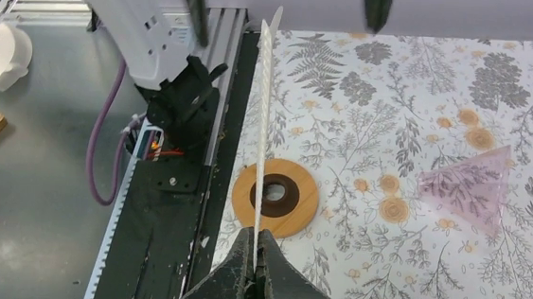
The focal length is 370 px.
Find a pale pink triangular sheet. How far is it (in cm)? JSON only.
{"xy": [471, 187], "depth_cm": 51.0}
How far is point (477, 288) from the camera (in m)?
0.448
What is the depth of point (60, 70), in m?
0.678
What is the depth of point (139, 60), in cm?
41.7
